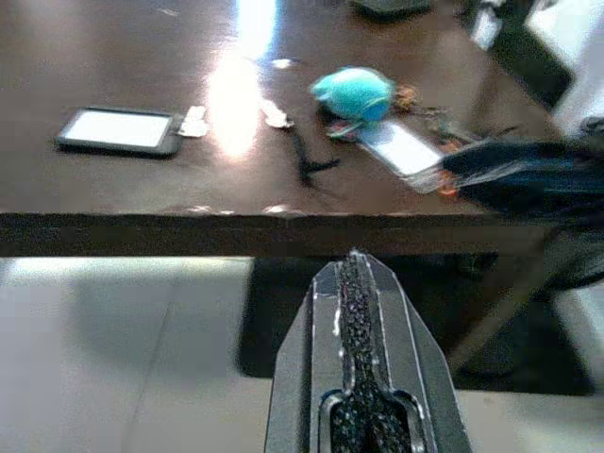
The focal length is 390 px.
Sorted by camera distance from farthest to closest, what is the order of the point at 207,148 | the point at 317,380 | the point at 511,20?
the point at 511,20
the point at 207,148
the point at 317,380

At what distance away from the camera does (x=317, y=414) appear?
6.3cm

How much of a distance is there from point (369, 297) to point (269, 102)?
0.366 meters

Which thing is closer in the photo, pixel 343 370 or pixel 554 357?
pixel 343 370

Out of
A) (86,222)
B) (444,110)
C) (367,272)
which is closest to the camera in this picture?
(367,272)

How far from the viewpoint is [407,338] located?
75 mm

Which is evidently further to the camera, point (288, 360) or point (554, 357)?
point (554, 357)

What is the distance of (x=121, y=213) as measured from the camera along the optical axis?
0.947 feet

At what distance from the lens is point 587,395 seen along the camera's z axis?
0.929 m

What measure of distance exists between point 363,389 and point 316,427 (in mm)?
11

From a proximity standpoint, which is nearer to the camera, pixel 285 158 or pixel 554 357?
pixel 285 158

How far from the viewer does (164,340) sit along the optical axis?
0.887 metres

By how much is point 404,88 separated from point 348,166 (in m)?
0.187

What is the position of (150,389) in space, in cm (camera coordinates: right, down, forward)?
(-32.6, 34.6, 80.6)

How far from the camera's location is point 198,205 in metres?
0.302

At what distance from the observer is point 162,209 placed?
0.295 m

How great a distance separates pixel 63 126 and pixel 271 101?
7.88 inches

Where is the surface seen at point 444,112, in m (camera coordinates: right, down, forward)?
(0.166, -0.134, 0.454)

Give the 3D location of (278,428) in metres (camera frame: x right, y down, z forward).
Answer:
(-0.004, 0.034, 0.063)

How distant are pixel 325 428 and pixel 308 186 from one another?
0.278 metres

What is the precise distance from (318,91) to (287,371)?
0.368 m

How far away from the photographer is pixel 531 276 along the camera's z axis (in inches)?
16.80

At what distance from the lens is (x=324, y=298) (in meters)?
0.086
